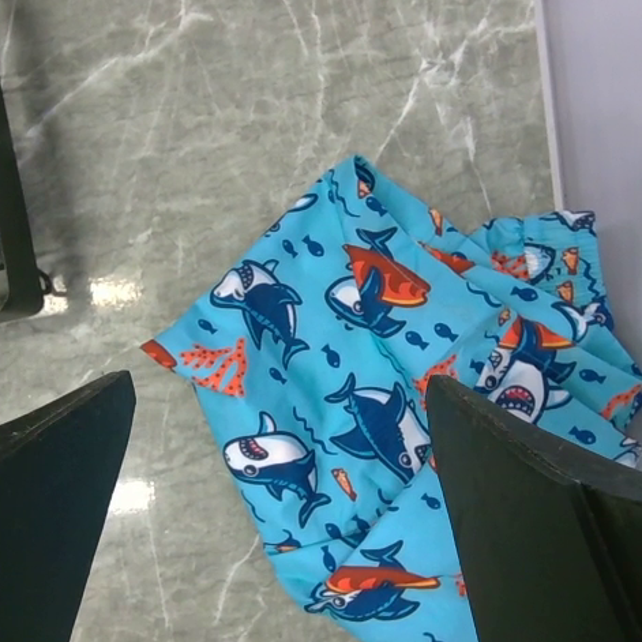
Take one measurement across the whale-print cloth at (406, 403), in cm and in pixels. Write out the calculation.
Real size ~ 28.8 cm
Opposite edges: (263, 539), (593, 227)
Size in pixels = sqrt((593 - 263)**2 + (539 - 227)**2) = 454 px
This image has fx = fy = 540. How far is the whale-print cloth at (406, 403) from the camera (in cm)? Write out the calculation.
Depth = focal length * real size / size in pixels = 540 * 28.8 / 454 = 34.3 cm
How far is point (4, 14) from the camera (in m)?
0.373
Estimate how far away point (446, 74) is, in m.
0.387
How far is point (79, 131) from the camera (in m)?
0.375
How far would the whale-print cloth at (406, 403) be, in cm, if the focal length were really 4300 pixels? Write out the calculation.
Depth = focal length * real size / size in pixels = 4300 * 28.8 / 454 = 272.8 cm
